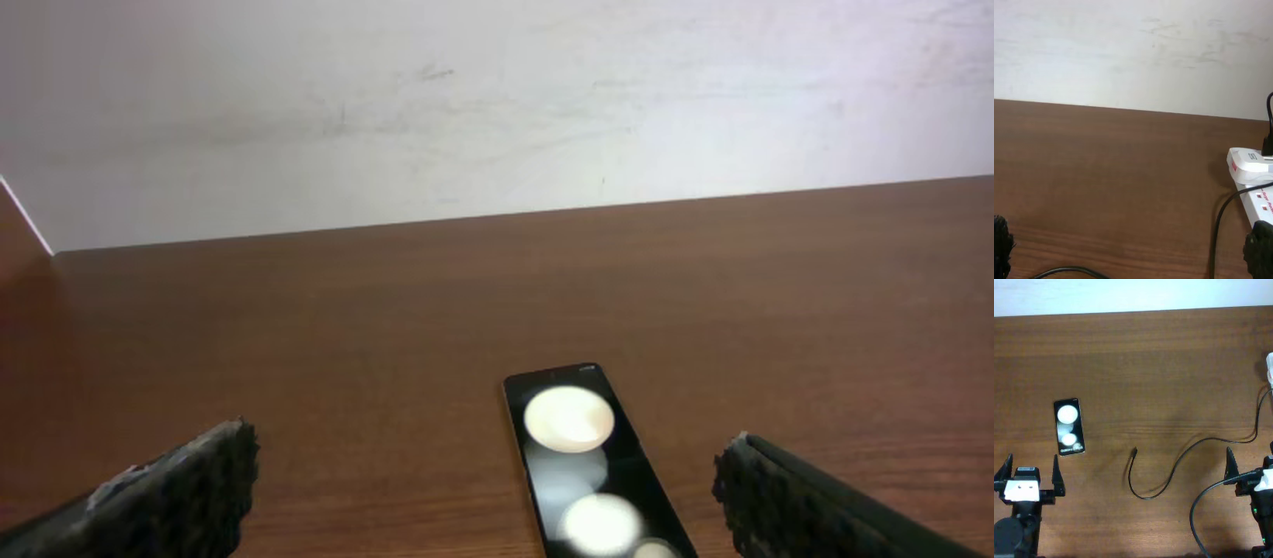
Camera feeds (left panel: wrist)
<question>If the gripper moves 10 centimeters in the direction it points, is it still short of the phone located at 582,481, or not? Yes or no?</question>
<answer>yes</answer>
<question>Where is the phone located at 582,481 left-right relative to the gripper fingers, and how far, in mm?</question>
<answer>right 48 millimeters</answer>
